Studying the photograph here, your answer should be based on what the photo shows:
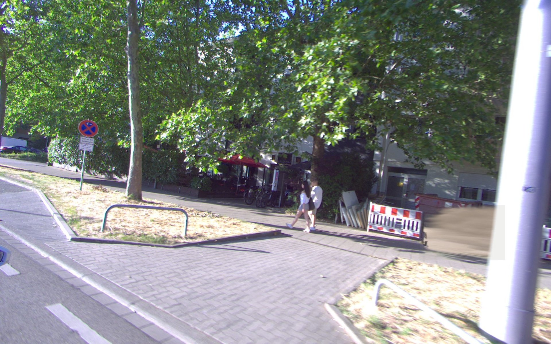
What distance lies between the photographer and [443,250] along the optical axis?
354 inches

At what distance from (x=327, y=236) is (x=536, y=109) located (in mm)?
6527

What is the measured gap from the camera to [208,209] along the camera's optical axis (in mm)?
11596

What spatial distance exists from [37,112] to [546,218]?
86.0 ft

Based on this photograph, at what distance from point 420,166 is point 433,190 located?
1.42 metres

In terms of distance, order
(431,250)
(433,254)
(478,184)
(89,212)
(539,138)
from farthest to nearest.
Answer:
(478,184) > (431,250) > (433,254) > (89,212) > (539,138)

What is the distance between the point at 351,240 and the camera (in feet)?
28.8

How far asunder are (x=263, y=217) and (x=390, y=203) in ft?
21.4

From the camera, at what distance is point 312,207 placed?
9112mm

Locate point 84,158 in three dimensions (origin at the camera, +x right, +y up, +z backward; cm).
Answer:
(-1357, 147, -2004)

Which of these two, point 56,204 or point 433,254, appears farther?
point 433,254

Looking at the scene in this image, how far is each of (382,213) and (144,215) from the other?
8.04 m

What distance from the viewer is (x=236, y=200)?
17.1 meters

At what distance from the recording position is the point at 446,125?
6864 mm

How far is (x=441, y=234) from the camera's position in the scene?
440 inches

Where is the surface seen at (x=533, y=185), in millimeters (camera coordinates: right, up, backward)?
(2494, -51, -2750)

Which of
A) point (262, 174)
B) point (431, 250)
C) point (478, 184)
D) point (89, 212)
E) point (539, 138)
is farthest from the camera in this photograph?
point (262, 174)

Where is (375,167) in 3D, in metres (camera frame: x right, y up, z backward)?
(5.91, 0.71, -16.95)

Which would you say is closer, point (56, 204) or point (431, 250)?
point (56, 204)

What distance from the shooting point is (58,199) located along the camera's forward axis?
837 cm

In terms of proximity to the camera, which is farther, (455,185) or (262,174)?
(262,174)

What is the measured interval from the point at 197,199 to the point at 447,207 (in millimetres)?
11498

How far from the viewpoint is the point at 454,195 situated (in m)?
14.9
